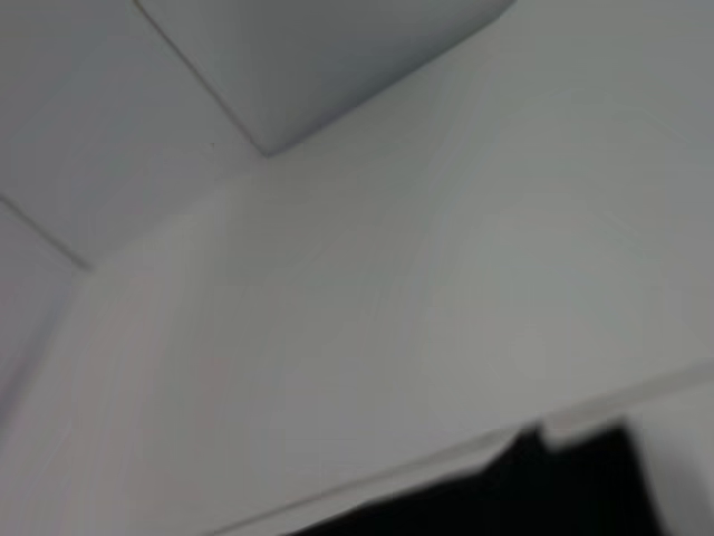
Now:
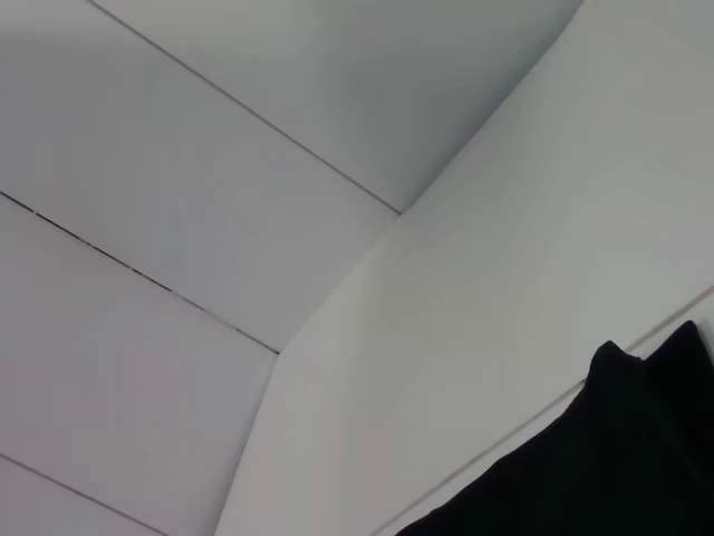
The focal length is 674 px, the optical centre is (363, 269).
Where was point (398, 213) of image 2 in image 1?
[265, 155]
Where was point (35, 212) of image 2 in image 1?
out of view
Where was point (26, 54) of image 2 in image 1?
out of view
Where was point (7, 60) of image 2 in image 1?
out of view
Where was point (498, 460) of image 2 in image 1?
[362, 505]
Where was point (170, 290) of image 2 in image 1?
out of view
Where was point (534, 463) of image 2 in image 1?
[409, 529]
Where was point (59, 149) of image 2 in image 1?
out of view
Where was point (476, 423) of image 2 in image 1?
[339, 451]
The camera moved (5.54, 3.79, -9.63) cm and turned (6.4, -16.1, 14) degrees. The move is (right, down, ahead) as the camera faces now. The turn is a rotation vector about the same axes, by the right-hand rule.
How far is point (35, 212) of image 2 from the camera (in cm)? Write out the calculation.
Same point in image 1: out of view, so can't triangulate
Depth by eye ≈ 107.1 cm
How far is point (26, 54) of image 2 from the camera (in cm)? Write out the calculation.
Same point in image 1: out of view, so can't triangulate
Depth by eye ≈ 94.3 cm
